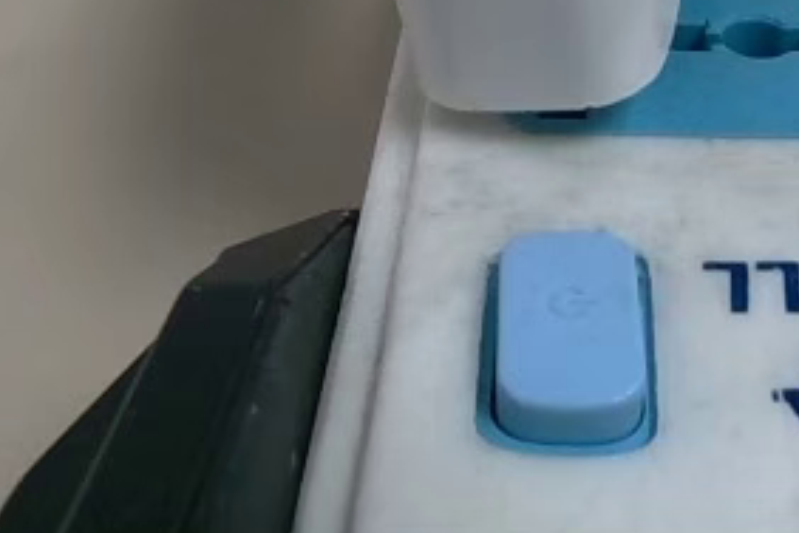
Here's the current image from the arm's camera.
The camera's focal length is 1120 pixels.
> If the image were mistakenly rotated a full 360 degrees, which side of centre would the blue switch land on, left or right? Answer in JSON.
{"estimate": "right"}
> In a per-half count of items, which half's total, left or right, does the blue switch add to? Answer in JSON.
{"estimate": "right"}
